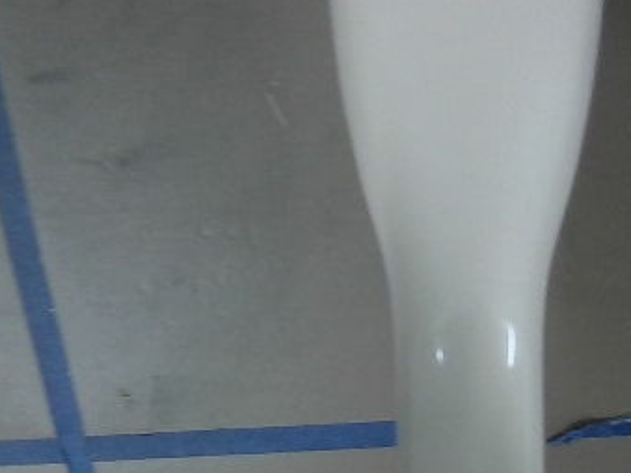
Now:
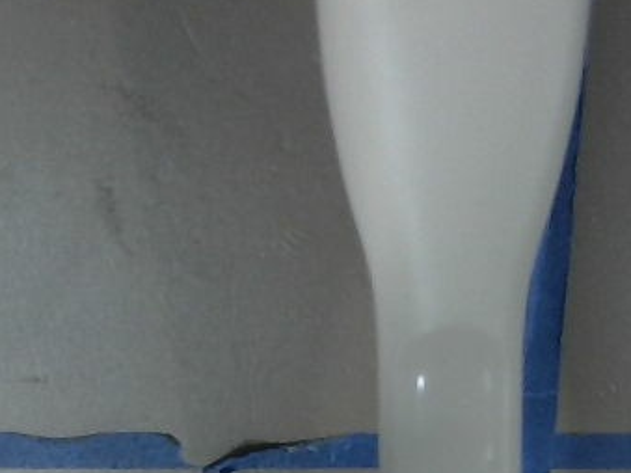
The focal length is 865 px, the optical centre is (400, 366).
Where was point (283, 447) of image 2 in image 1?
[608, 421]
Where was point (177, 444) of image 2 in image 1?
hidden
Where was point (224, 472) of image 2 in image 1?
[564, 441]
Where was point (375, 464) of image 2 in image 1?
out of view
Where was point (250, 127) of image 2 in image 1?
[606, 198]
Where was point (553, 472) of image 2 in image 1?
out of view
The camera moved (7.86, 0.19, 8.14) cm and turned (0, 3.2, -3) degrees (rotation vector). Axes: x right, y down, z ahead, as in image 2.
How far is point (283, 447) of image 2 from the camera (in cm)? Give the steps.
Match in image 1: (608, 421)
Lens distortion: small
With the camera's turn undone = (608, 421) rotated by (0, -3.2, 3) degrees = (554, 430)
Parallax in x = 554 − 283 = 271 px
Pixels from centre = 554 − 400 = 154 px
Depth = (focal length × move right − pixels from centre × move ahead) ÷ parallax = (865 × 7.86 − 154 × 8.14) ÷ 271 = (6798.9 − 1253.56) ÷ 271 = 5545.34 ÷ 271 = 20.5 cm
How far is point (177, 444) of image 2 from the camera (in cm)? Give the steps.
Match in image 1: hidden, so can't triangulate
Estimated depth ≈ 20.5 cm
